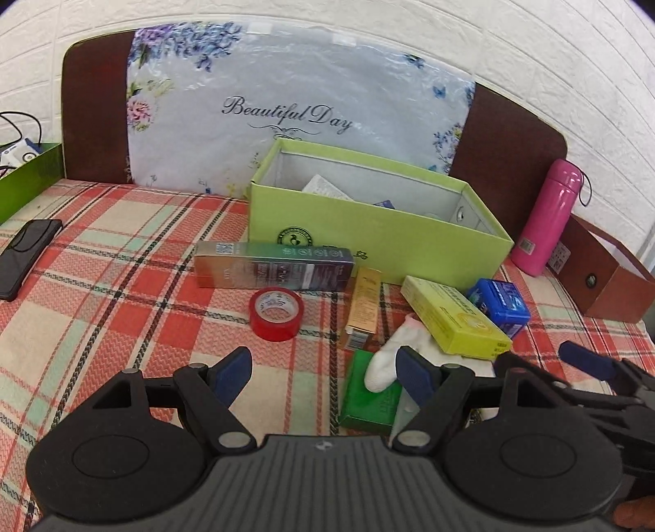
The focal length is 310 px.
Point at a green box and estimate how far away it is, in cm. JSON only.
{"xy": [368, 228], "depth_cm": 28.3}
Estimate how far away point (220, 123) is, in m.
0.360
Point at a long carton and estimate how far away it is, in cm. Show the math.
Position in the image: (274, 266)
Edge pixels: (194, 263), (352, 269)
Span in the image = √((352 - 194)² + (269 - 263)²) = 158 px
Actual span ≈ 14.6 cm
Distance from the camera = focal length · actual span / span in the image = 310 · 14.6 / 158 = 28.6 cm
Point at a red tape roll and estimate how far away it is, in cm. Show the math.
Position in the image: (277, 313)
Edge pixels: (249, 314), (303, 314)
Span in the image = 303 - 249 = 54 px
Actual span ≈ 4.4 cm
Distance from the camera = focal length · actual span / span in the image = 310 · 4.4 / 54 = 25.3 cm
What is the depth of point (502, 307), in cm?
26.3
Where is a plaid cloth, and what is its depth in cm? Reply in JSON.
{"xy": [123, 327], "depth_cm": 21.7}
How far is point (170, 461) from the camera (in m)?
0.048
